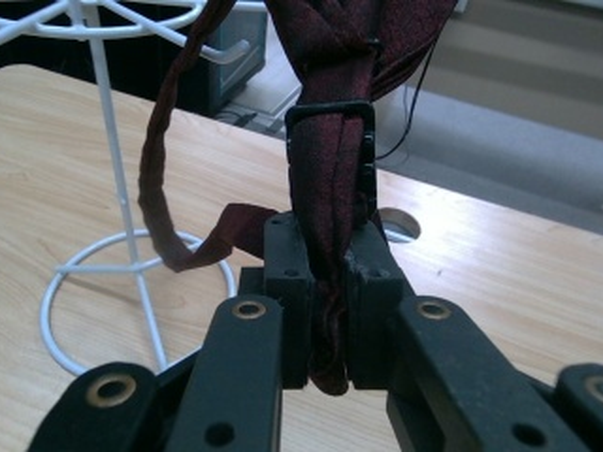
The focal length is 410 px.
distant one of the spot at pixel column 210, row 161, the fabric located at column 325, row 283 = spot at pixel column 210, row 161
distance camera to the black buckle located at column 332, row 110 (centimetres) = 9.1
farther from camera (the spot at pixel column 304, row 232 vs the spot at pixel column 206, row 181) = spot at pixel column 206, row 181
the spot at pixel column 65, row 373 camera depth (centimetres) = 24.9
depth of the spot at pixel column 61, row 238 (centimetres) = 33.0
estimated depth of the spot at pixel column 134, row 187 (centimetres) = 38.6
